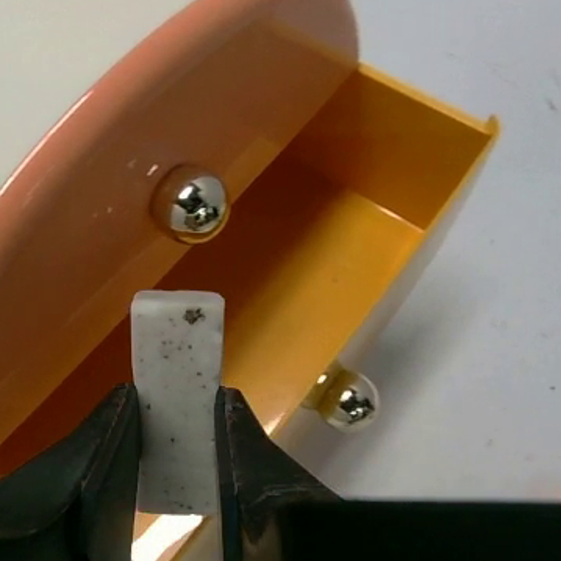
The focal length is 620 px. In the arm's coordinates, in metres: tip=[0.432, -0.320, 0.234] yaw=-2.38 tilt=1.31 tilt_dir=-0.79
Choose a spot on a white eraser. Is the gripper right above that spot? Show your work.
White eraser: pixel (175, 322)
Where the gripper would land: (178, 401)
Offset right in the image ≈ 0.000 m
Offset up in the image ≈ 0.012 m
Image right, in the arm's axes = (cos(yaw), sin(yaw)) = (cos(-2.38), sin(-2.38)) = (-0.724, -0.690)
Image up, in the arm's axes = (-sin(yaw), cos(yaw)) = (0.690, -0.724)
Move = offset right · image right + offset up · image up = 0.000 · (-0.724, -0.690) + 0.012 · (0.690, -0.724) = (0.008, -0.009) m
Goal = tip + move = (0.432, -0.320) + (0.008, -0.009) = (0.440, -0.329) m
Length of the move = √(0.008² + (-0.009)²) = 0.012 m
Lined up (within 0.02 m)? 0.012 < 0.02, so yes
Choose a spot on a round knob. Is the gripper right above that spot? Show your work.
Round knob: pixel (189, 200)
Where the gripper would land: (178, 401)
Offset right in the image ≈ 0.001 m
Offset up in the image ≈ 0.058 m
Image right, in the arm's axes = (cos(yaw), sin(yaw)) = (cos(-2.38), sin(-2.38)) = (-0.724, -0.690)
Image up, in the arm's axes = (-sin(yaw), cos(yaw)) = (0.690, -0.724)
Move = offset right · image right + offset up · image up = 0.001 · (-0.724, -0.690) + 0.058 · (0.690, -0.724) = (0.039, -0.043) m
Goal = tip + move = (0.432, -0.320) + (0.039, -0.043) = (0.471, -0.363) m
Length of the move = √(0.039² + (-0.043)²) = 0.058 m
Lined up (within 0.02 m)? 0.058 ≥ 0.02, so no
